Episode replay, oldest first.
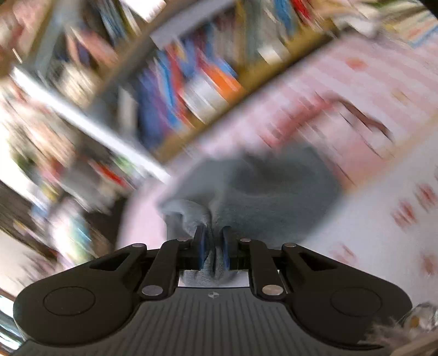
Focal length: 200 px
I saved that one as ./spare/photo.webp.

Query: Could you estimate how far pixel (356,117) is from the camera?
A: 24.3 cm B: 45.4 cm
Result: A
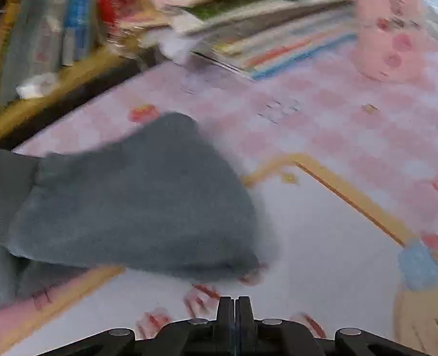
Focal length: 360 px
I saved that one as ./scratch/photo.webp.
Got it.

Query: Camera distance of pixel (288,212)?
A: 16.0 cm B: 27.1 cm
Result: B
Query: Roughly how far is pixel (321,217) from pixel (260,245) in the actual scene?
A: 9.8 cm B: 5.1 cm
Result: B
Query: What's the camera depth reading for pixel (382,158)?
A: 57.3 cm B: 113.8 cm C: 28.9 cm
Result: C
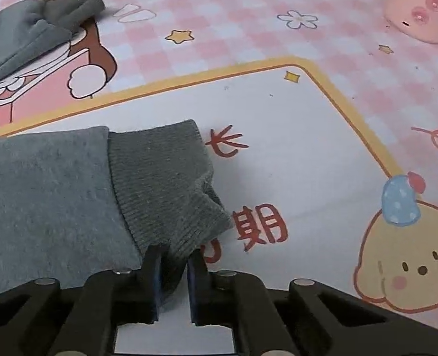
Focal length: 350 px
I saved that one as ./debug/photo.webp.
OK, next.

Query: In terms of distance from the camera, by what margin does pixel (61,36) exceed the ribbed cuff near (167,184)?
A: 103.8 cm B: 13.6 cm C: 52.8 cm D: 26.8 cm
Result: B
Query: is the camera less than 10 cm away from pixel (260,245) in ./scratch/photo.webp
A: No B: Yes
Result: A
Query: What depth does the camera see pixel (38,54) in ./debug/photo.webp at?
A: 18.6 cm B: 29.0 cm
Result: B
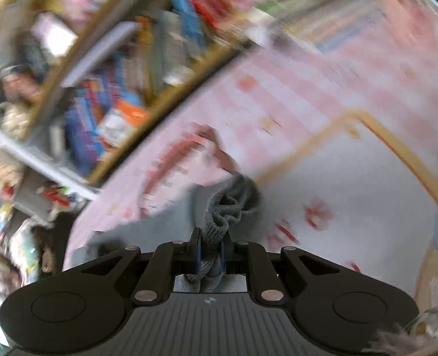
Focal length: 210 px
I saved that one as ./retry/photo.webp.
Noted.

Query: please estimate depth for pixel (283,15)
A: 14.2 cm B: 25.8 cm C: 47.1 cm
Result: B
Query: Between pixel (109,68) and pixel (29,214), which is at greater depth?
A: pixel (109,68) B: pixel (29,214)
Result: B
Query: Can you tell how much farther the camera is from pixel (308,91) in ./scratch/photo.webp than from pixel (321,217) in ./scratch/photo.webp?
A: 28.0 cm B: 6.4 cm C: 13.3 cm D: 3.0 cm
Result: C
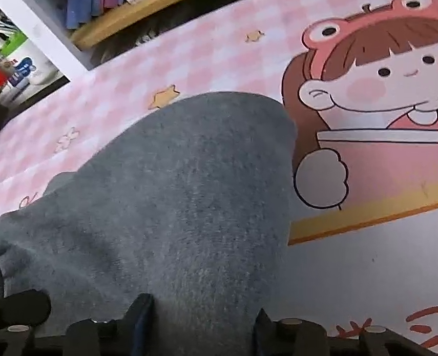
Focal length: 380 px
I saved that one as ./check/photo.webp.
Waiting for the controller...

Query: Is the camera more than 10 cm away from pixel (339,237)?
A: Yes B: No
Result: A
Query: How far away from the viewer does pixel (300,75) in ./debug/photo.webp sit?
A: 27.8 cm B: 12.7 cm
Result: A
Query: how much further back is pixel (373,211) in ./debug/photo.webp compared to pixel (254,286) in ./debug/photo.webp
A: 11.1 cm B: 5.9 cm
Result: A
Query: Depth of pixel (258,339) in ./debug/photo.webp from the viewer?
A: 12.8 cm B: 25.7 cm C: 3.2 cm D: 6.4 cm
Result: D
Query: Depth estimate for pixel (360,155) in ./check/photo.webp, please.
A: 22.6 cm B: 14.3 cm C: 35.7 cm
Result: A
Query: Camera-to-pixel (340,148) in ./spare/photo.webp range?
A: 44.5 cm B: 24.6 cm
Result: B
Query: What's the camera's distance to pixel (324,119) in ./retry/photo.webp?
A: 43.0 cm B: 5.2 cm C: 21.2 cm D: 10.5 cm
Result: C
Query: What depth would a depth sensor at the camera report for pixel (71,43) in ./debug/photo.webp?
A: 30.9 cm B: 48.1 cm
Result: A
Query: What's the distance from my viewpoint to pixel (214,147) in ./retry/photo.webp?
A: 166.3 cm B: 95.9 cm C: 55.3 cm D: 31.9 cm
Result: D
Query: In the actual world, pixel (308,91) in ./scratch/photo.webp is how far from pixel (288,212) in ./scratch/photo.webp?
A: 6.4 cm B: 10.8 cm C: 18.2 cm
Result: C
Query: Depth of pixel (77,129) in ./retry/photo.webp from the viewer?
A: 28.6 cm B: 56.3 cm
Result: B
